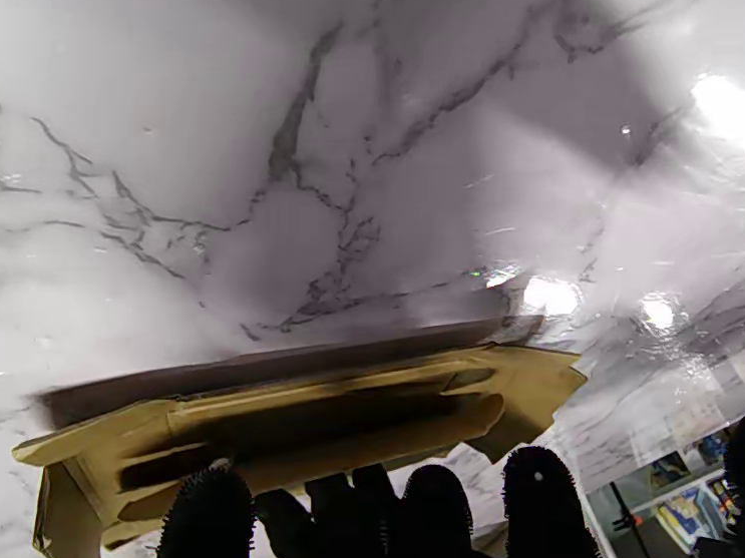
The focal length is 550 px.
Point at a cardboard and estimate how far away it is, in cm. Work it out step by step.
Position in the image: (331, 421)
Opposite edges: (36, 521), (556, 352)
Span in pixels = √((556 - 36)² + (521 - 352)²) = 547 px
Physical span ≈ 19.7 cm
Depth = focal length × physical span / span in pixels = 550 × 19.7 / 547 = 19.8 cm
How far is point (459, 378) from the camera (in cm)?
22.9
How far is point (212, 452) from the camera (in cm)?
19.1
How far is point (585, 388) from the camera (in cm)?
33.7
